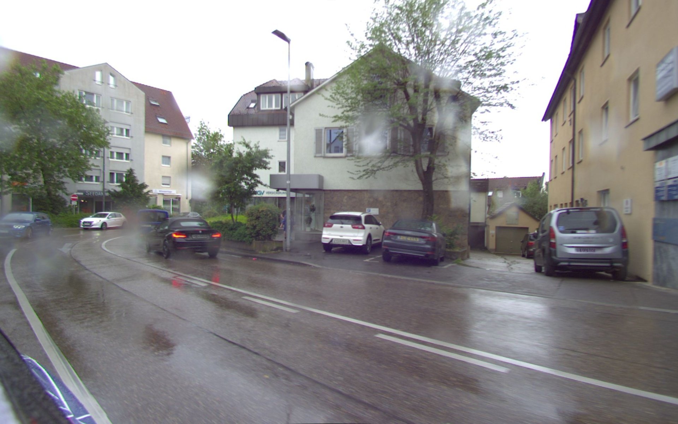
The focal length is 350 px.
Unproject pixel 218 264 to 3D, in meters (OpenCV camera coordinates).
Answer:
(-3.71, 1.68, 11.33)

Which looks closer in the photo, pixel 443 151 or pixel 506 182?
pixel 443 151

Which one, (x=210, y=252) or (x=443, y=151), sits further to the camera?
(x=443, y=151)

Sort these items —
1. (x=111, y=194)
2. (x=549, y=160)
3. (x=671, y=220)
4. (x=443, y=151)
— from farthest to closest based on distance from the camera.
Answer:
(x=111, y=194) > (x=549, y=160) > (x=443, y=151) > (x=671, y=220)

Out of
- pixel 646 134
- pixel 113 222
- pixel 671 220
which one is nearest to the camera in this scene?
pixel 671 220

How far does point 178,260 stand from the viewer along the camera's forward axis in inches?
440

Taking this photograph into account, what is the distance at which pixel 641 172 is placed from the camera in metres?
9.09

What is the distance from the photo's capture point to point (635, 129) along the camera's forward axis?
9.53 metres

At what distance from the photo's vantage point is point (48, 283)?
7.22m

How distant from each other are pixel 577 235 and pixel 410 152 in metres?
6.80

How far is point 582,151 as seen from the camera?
1669 centimetres

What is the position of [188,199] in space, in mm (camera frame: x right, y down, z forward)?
(-20333, -1596, 49388)

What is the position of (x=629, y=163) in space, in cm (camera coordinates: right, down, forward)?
(830, -129, 988)

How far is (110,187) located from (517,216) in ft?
136

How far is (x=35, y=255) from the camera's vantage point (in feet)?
38.4

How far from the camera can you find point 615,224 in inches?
336

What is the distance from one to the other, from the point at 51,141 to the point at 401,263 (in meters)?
34.6

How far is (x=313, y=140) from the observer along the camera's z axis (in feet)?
58.1

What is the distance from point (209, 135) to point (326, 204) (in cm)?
4417

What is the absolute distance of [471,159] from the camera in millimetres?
16703

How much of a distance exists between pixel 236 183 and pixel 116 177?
108 ft

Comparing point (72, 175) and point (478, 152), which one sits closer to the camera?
point (478, 152)

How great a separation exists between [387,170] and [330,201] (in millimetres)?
3165
